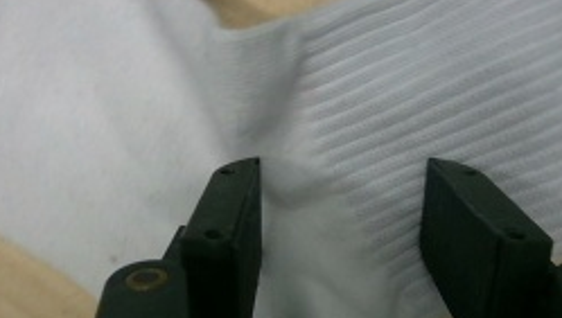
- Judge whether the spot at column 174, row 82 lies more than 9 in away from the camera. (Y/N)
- N
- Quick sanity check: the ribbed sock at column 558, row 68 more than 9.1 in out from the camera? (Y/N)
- N
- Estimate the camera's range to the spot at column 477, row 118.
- Approximately 4.3 in
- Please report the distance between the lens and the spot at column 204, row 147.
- Approximately 4.5 in
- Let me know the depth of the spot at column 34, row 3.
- Approximately 5.0 in
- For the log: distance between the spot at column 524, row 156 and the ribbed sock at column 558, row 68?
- Approximately 0.8 in
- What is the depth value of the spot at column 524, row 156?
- Approximately 4.2 in
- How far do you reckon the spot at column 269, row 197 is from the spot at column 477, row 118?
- Approximately 2.0 in
